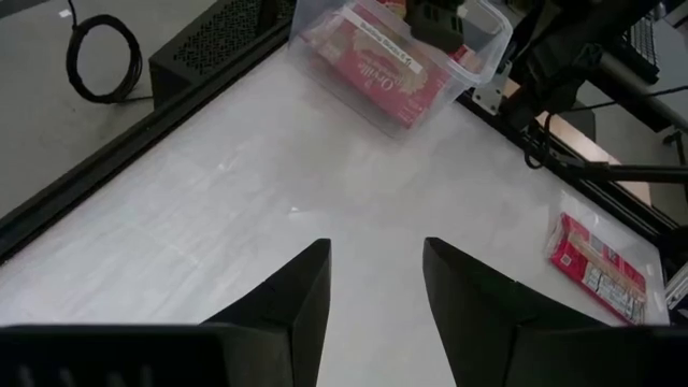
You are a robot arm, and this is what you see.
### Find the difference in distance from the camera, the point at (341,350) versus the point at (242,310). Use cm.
Around 26.7 centimeters, I think.

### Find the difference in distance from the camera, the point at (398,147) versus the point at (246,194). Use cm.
Around 11.8 centimeters, I think.

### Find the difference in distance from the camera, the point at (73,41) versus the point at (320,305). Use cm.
Around 93.3 centimeters, I think.

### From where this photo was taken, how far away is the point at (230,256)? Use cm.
Roughly 33.2 centimeters.

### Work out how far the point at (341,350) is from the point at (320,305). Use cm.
Close to 27.4 centimeters.

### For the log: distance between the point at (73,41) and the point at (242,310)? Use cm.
roughly 132.6 centimeters

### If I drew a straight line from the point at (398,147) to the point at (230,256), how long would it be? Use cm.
approx 27.0 centimeters

